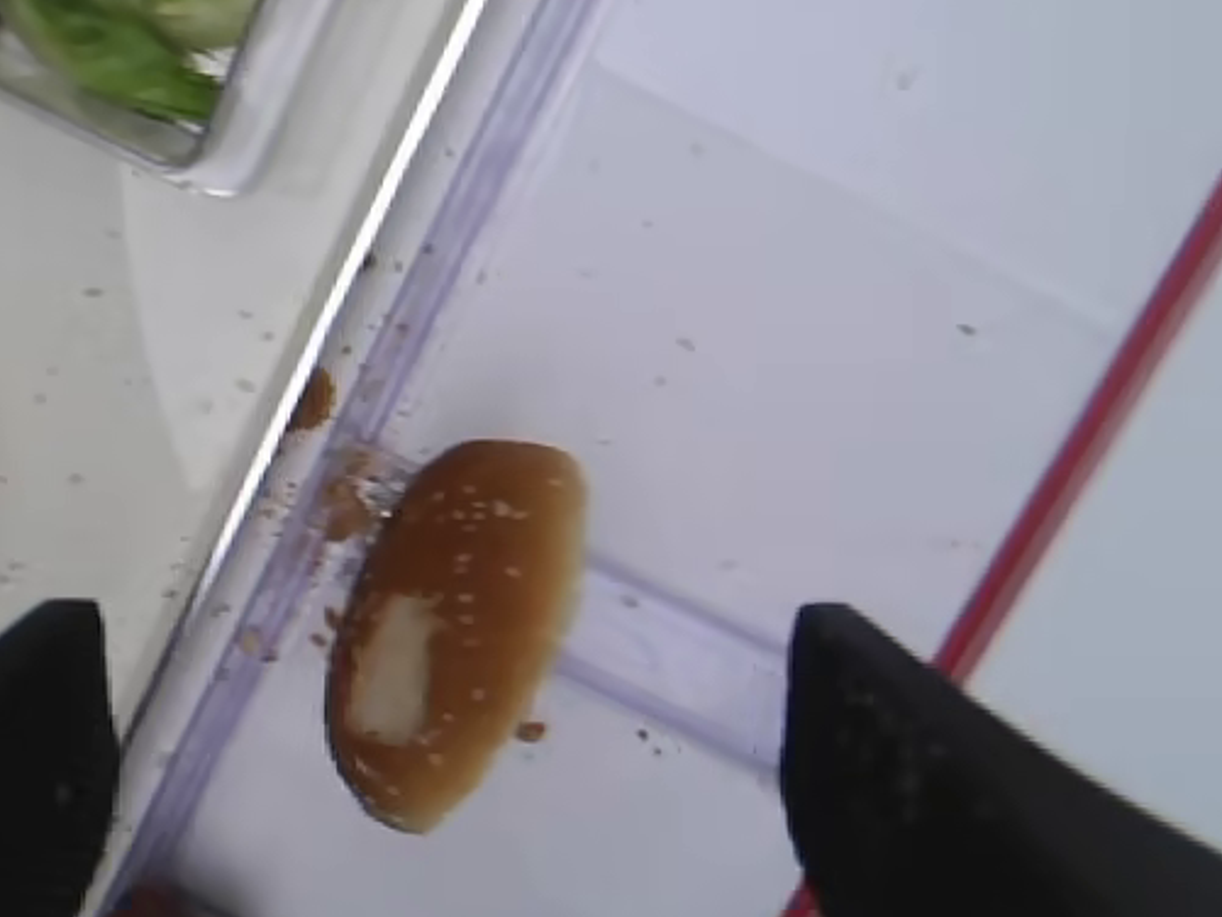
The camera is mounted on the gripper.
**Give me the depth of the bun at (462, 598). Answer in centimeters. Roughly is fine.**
~24 cm

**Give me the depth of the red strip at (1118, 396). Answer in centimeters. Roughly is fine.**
~30 cm

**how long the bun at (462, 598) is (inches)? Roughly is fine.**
~3 in

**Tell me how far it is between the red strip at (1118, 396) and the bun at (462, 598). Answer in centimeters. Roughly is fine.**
~18 cm

